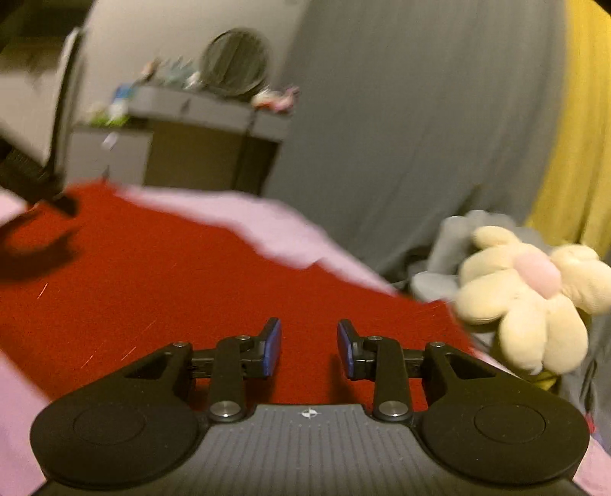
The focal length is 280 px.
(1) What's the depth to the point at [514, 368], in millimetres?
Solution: 481 mm
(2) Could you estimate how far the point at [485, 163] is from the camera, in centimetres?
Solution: 85.8 cm
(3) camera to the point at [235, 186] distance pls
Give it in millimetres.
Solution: 1981 mm
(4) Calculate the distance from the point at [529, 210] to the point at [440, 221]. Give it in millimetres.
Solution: 400 mm
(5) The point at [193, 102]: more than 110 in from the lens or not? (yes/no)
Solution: no
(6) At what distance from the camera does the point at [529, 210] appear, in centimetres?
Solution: 86.0 cm
